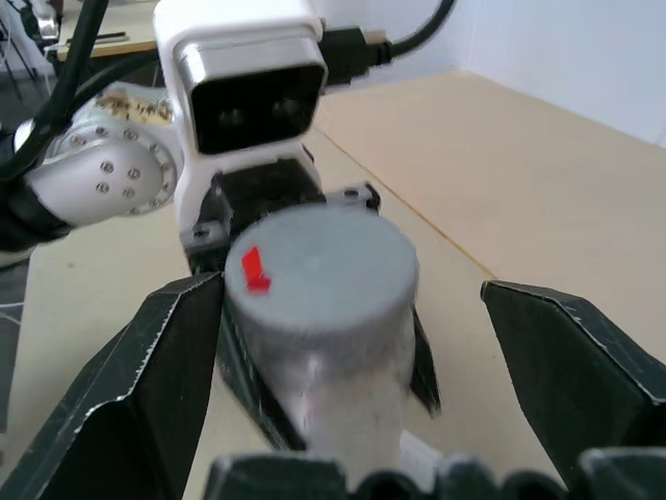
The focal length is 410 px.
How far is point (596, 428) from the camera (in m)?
0.065
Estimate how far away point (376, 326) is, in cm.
8.6
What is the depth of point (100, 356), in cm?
6.3
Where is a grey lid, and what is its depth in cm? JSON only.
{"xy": [340, 266], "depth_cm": 9.7}
